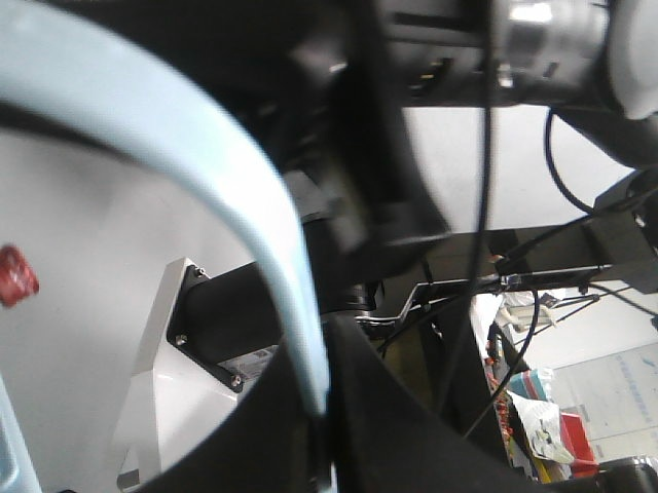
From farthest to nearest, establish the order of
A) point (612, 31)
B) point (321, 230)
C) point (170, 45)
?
point (321, 230) > point (612, 31) > point (170, 45)

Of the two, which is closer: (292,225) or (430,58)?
(292,225)

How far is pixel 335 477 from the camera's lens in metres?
0.09

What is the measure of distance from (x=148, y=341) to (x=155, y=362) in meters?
0.03

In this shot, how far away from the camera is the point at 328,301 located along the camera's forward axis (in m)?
0.37

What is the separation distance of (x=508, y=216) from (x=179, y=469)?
57.22 inches

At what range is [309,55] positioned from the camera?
0.12m

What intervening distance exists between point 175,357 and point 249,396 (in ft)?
1.08

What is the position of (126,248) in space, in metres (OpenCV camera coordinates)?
(-0.456, 0.053, 1.255)

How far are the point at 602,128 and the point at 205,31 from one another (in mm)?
231

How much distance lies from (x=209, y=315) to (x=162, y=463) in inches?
4.20

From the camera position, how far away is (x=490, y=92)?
0.19m

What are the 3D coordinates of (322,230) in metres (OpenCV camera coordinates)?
(0.006, 0.003, 0.366)

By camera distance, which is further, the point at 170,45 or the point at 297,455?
the point at 170,45

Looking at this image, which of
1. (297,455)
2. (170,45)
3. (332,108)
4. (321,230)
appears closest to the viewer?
(297,455)

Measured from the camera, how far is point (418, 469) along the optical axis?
63 millimetres

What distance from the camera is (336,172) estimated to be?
0.618 feet

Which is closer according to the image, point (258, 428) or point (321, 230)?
point (258, 428)

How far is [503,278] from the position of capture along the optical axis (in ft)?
1.36

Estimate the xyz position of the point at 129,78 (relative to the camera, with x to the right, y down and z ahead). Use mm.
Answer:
(-22, -18, 62)

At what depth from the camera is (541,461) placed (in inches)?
70.23

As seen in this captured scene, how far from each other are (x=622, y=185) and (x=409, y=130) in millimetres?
338

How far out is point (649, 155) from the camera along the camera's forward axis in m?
0.28
